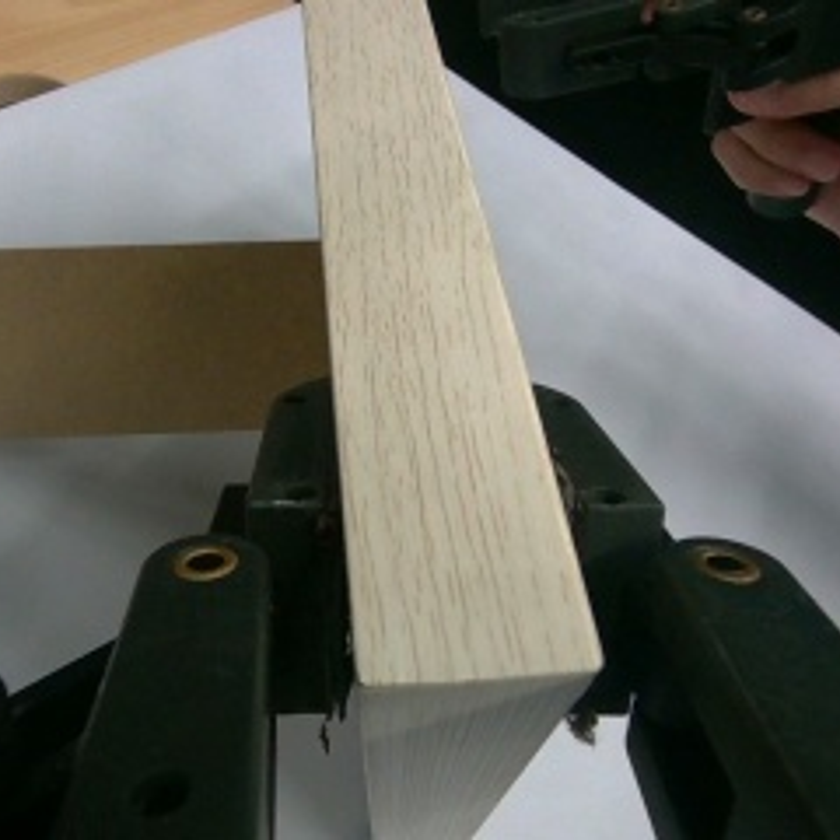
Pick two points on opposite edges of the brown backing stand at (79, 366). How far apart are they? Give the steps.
Real span ≈ 5.8 cm
Opposite edges: (76, 250), (81, 436)
Apparent span = √((81 − 76)² + (436 − 250)²) = 186 px
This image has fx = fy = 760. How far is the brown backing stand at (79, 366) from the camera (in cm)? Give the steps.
Distance from the camera = focal length × real span / apparent span = 760 × 5.8 / 186 = 23.7 cm
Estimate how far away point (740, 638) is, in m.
0.062
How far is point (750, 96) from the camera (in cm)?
23.3
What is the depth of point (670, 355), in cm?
42.6
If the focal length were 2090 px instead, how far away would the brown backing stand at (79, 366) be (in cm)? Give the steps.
Distance from the camera = focal length × real span / apparent span = 2090 × 5.8 / 186 = 65.2 cm
